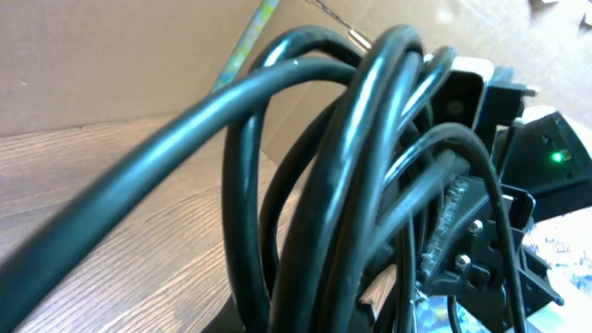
Can you tell how far the point at column 506, row 232 is from the camera, in centimetres? Format: JSON
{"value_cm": 15.8}
Guess how far the point at column 565, row 268 is from the lens. [centimetres] Format: JSON
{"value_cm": 70.8}
What depth would a depth sensor at the camera report for the point at column 326, row 268, in centimetres? Format: JSON
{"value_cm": 6.1}
distance camera the point at column 385, row 90
[centimetres] Format: JSON
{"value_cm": 6.8}
How far off is the point at column 246, row 296 from whoever took this picture, in centimetres? Format: JSON
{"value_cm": 6.6}
